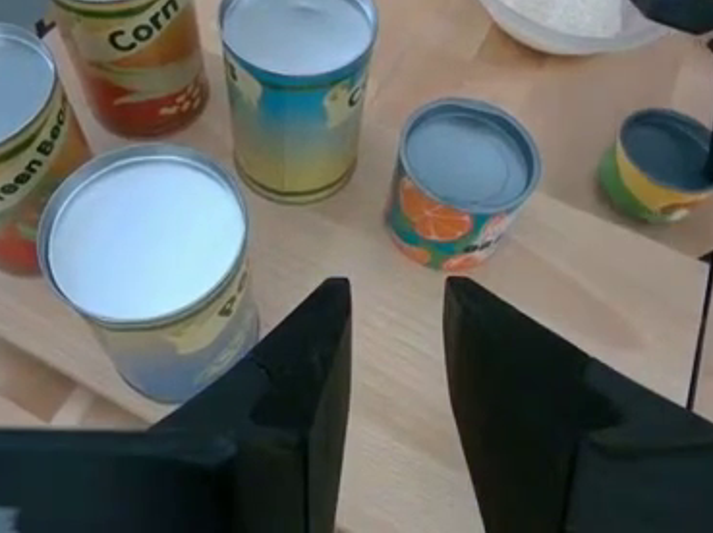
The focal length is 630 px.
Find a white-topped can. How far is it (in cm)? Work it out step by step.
Position in the image: (143, 230)
Opposite edges: (88, 320), (242, 200)
Span in pixels = √((242 − 88)² + (320 − 200)²) = 195 px
Physical span ≈ 6.2 cm
Distance = focal length × physical span ÷ span in pixels = 630 × 6.2 ÷ 195 = 20.0 cm
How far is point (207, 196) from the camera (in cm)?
21.7
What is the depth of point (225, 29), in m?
0.262
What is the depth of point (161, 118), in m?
0.338
